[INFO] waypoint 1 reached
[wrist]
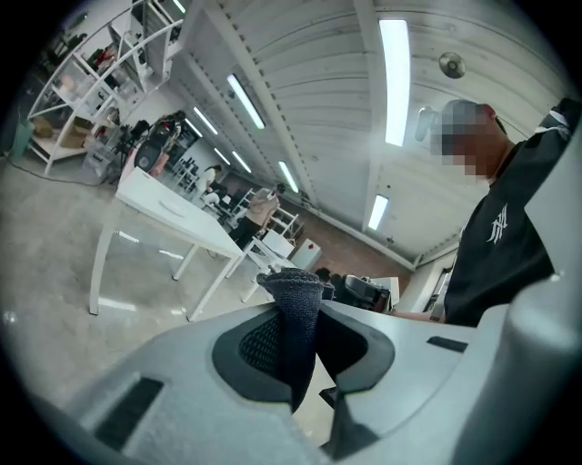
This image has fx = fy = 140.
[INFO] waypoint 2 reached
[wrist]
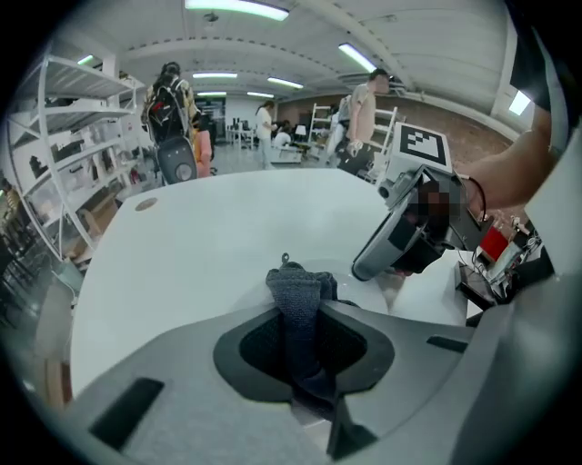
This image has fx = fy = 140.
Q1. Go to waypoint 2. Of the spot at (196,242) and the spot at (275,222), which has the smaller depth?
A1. the spot at (196,242)

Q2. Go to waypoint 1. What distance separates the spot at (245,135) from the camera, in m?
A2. 4.00 meters

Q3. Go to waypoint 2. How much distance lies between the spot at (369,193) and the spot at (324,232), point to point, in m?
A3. 0.34 meters

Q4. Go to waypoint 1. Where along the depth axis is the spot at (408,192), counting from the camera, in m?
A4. 2.05 meters

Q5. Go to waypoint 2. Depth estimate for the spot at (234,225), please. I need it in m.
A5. 0.22 meters

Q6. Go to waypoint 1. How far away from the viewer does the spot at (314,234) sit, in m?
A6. 5.05 meters

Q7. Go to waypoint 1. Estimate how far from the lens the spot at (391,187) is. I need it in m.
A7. 2.28 meters

